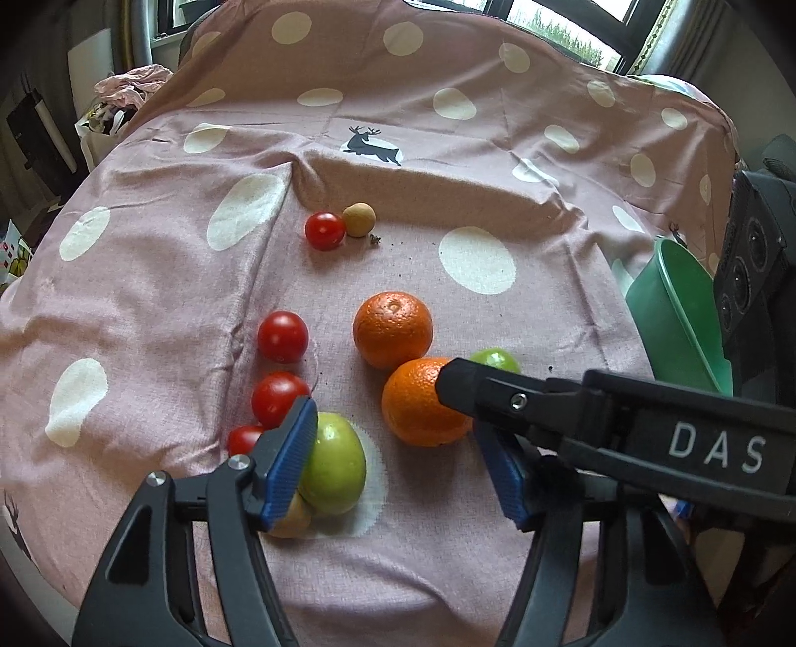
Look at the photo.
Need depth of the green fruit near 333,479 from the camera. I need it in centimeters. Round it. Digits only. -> 10
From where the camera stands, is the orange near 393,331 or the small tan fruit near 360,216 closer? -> orange
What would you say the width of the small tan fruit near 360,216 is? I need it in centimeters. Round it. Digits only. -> 2
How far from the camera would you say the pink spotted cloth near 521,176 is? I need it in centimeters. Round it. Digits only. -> 30
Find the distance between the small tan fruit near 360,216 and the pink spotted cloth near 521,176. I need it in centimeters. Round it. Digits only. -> 22
